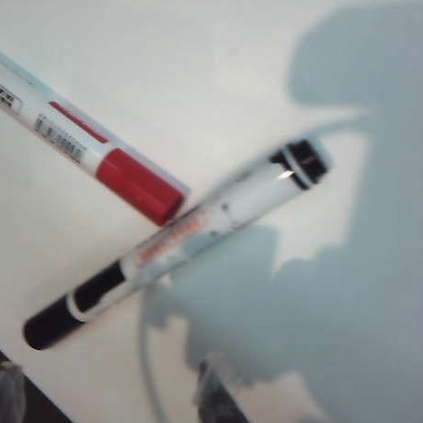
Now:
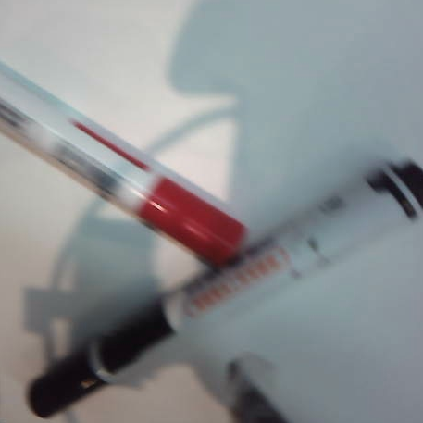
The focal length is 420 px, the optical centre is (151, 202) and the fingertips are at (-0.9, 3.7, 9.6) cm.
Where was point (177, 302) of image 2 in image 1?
[129, 256]
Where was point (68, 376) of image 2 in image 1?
[51, 315]
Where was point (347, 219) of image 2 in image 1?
[250, 187]
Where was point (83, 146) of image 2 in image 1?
[56, 121]
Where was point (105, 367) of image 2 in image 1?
[78, 308]
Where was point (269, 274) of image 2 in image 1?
[194, 232]
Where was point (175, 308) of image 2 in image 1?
[127, 261]
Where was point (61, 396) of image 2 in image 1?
[53, 333]
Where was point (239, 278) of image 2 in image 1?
[172, 236]
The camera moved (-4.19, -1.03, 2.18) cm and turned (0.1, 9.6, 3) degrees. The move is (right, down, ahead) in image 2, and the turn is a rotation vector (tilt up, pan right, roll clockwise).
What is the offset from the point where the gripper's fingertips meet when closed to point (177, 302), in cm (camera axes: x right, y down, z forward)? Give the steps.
Match in image 1: (129, 256)
Lens distortion: small
Without the rotation = (129, 256) rotated by (-0.1, -9.6, -3) degrees = (60, 261)
Parallax in x = 60 - 177 = -117 px
Pixels from centre = 60 - 151 = -91 px
Depth = (focal length × move right - pixels from centre × move ahead) / parallax = (420 × (-4.19) - (-91) × 2.18) / (-117) = (-1759.8 - (-198.38)) / (-117) = -1561.42 / (-117) = 13.3 cm
Right of the camera = (x - centre x) × depth / focal length = (177 - 151) × 13.3 / 420 = 0.8 cm
Down from the camera = (y - centre y) × depth / focal length = (302 - 202) × 13.3 / 420 = 3.2 cm
From the fingertips = (right, down, depth) - fingertips = (0.8, 3.2, 13.3) - (-0.9, 3.7, 9.6) = (1.7, -0.5, 3.7) cm
Is that point where the fingertips would close? no
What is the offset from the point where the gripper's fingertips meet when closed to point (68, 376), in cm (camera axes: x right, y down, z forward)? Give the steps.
Match in image 1: (51, 315)
Lens distortion: small
Without the rotation = (51, 315) rotated by (-0.1, -9.6, -3) degrees = (-21, 329)
Parallax in x = -21 - 68 = -89 px
Pixels from centre = -21 - 151 = -172 px
Depth = (focal length × move right - pixels from centre × move ahead) / parallax = (420 × (-4.19) - (-172) × 2.18) / (-89) = (-1759.8 - (-374.96)) / (-89) = -1384.84 / (-89) = 15.6 cm
Right of the camera = (x - centre x) × depth / focal length = (68 - 151) × 15.6 / 420 = -3.1 cm
Down from the camera = (y - centre y) × depth / focal length = (376 - 202) × 15.6 / 420 = 6.5 cm
From the fingertips = (right, down, depth) - fingertips = (-3.1, 6.5, 15.6) - (-0.9, 3.7, 9.6) = (-2.2, 2.8, 6.0) cm
Is that point where the fingertips would close? no
